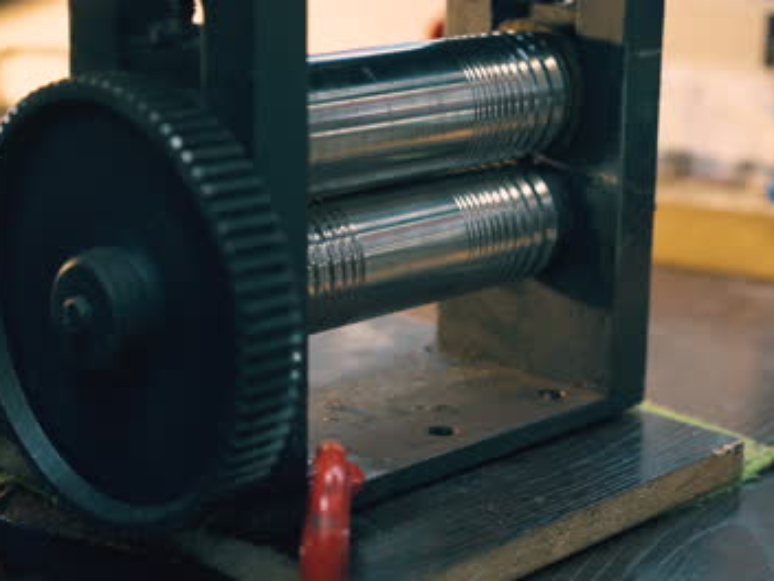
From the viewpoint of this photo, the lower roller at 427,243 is 832 mm away.
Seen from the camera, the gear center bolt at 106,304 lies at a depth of 720 mm.
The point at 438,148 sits 833 mm from the camera.
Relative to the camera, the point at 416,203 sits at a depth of 836 mm.
